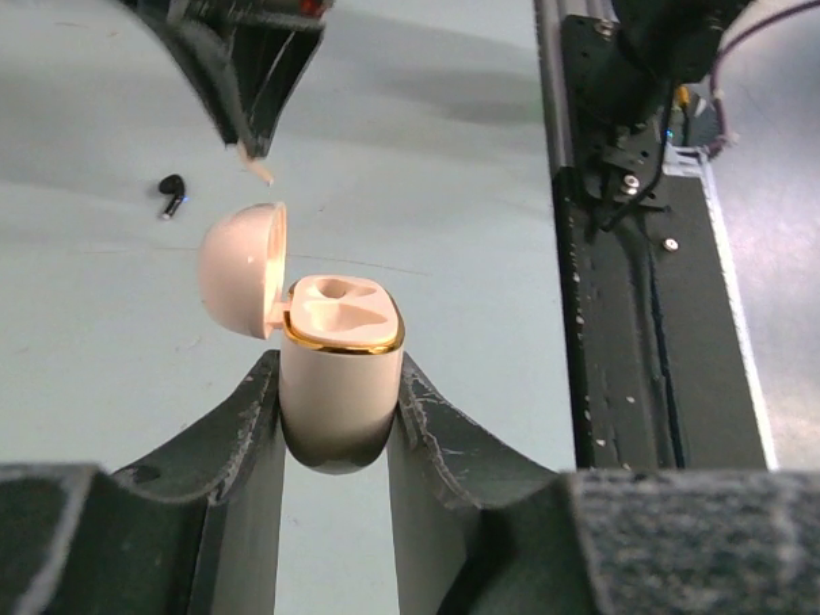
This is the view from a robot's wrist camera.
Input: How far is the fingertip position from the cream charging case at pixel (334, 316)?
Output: The gap between the jaw tips and the cream charging case at pixel (334, 316) is about 4.5 centimeters.
